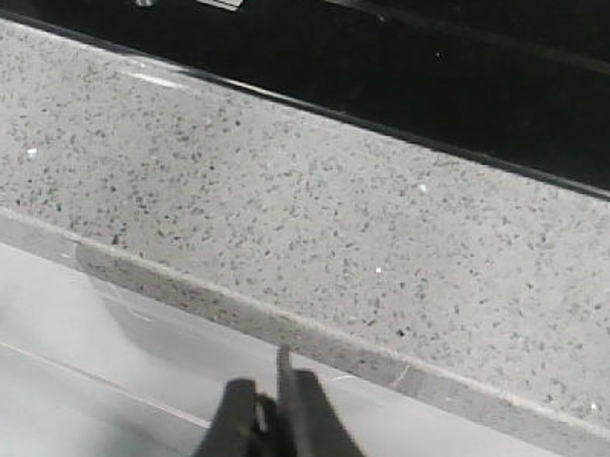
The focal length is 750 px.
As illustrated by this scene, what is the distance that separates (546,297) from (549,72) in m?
0.099

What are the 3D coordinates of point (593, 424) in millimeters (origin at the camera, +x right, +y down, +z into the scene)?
(95, 65, 257)

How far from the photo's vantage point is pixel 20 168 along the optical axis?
302 mm

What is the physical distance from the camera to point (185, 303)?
0.931ft

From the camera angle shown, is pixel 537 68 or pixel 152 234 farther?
pixel 537 68

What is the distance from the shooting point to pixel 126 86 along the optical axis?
0.321 metres

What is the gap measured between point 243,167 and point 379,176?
5.5 centimetres

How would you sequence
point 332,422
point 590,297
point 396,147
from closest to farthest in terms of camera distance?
point 332,422 → point 590,297 → point 396,147

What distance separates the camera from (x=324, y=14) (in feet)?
1.097

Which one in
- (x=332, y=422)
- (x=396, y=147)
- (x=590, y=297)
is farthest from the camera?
(x=396, y=147)

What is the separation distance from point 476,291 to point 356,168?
0.067 metres

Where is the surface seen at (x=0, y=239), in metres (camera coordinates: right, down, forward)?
(-0.125, 0.004, 0.304)

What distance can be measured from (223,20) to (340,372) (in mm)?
163

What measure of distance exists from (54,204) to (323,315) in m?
0.116

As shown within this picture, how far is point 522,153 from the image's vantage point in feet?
0.988

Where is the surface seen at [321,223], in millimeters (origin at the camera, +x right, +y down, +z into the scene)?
(6, -2, 292)

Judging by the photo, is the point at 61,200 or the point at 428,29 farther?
the point at 428,29

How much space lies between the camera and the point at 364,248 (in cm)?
28.7

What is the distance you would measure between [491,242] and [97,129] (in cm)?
16.5

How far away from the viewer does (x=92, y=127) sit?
311 millimetres

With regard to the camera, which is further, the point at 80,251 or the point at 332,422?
the point at 80,251

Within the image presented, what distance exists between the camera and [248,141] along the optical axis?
0.309 meters

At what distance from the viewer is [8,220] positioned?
29.4 cm
